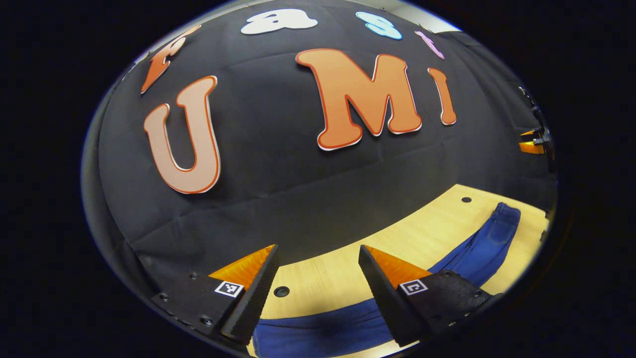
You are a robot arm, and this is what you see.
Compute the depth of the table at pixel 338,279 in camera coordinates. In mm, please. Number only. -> 227
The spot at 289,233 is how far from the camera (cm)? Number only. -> 27.1
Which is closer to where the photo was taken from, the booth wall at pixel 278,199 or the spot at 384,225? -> booth wall at pixel 278,199
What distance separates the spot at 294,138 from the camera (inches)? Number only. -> 8.4
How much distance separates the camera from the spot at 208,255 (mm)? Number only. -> 248
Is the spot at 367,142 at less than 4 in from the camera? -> No.
